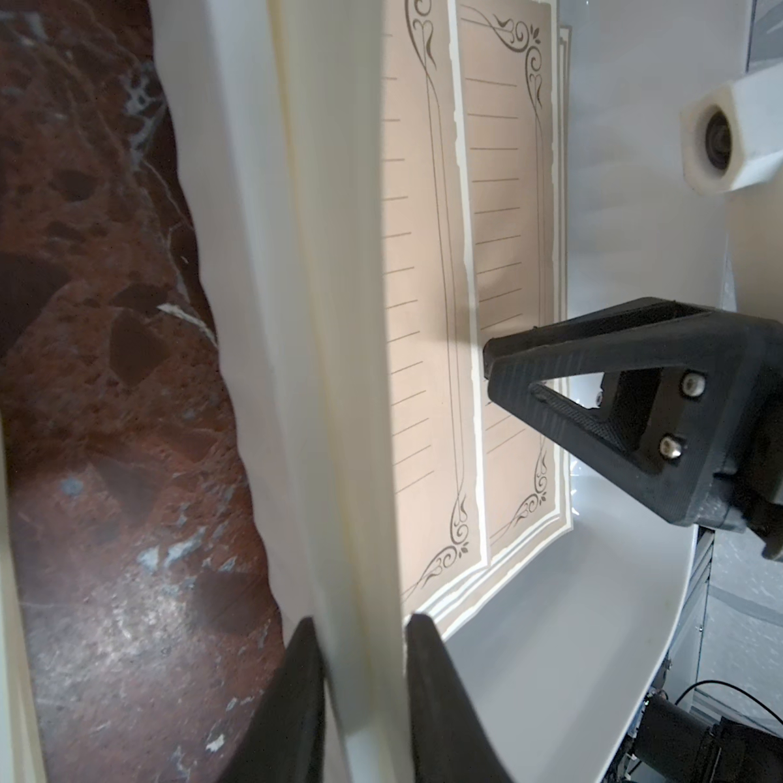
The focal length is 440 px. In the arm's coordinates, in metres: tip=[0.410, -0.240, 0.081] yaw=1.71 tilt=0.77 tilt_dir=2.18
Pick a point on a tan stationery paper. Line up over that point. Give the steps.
Tan stationery paper: pixel (432, 365)
Going straight down, the gripper lands at: (237, 530)
Gap right in the picture ≈ 0.086 m
Gap up in the picture ≈ 0.045 m
Picture right, in the arm's axes = (cos(yaw), sin(yaw)) = (cos(1.71), sin(1.71)) = (-0.139, 0.990)
Picture up, in the arm's axes = (-sin(yaw), cos(yaw)) = (-0.990, -0.139)
Move = gap right × picture right + gap up × picture up = 0.086 × (-0.139, 0.990) + 0.045 × (-0.990, -0.139) = (-0.057, 0.079) m
Target = tip + move = (0.410, -0.240) + (-0.057, 0.079) = (0.353, -0.161) m
Distance to move = √((-0.057)² + 0.079²) = 0.097 m
Lined up already (within 0.02 m)? 0.097 ≥ 0.02, so no
